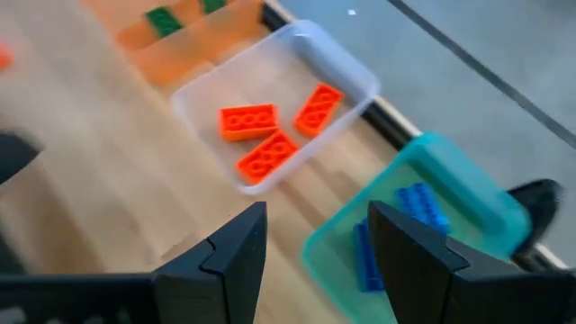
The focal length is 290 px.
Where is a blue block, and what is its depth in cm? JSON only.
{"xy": [369, 274], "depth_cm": 27.3}
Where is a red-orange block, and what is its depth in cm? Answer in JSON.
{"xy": [276, 148], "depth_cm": 31.7}
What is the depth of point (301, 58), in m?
0.388
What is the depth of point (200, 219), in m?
0.303
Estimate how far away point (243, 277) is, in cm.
7.3
